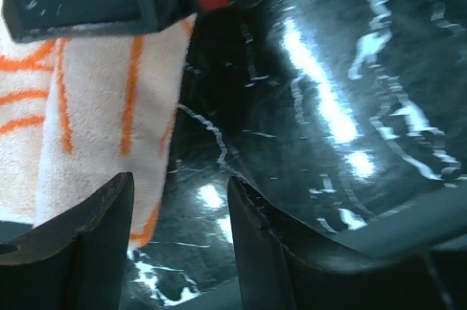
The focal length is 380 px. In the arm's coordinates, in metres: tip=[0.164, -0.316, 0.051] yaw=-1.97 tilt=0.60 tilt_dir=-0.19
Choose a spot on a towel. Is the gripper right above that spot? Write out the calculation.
Towel: pixel (2, 130)
Spot straight below the gripper: (193, 155)
Gap right in the picture ~ -0.083 m
Gap up in the picture ~ 0.016 m
Picture right, in the arm's axes = (cos(yaw), sin(yaw)) = (cos(-1.97), sin(-1.97)) = (-0.389, -0.921)
Picture up, in the arm's axes = (-sin(yaw), cos(yaw)) = (0.921, -0.389)
Move = gap right * picture right + gap up * picture up = -0.083 * (-0.389, -0.921) + 0.016 * (0.921, -0.389) = (0.047, 0.070) m
Goal = tip + move = (0.164, -0.316) + (0.047, 0.070) = (0.211, -0.246) m
Length of the move = sqrt(0.047**2 + 0.070**2) = 0.084 m
Lined up (within 0.02 m)? 0.084 >= 0.02, so no
